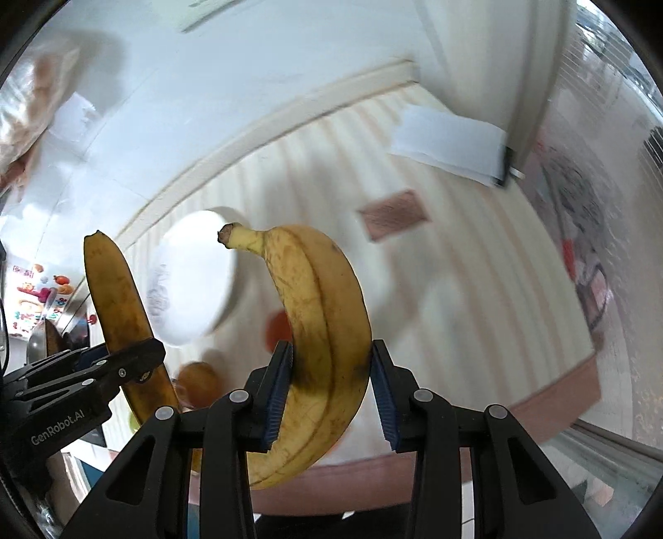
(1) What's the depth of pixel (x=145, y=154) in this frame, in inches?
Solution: About 12.6 in.
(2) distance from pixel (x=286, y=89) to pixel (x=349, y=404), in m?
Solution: About 0.427 m.
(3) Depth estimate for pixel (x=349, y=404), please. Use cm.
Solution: About 10.8 cm.
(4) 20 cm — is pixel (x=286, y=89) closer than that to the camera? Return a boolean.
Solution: False
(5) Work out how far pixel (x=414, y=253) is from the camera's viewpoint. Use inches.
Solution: About 10.0 in.
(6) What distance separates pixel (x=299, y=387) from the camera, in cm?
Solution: About 11.0 cm.
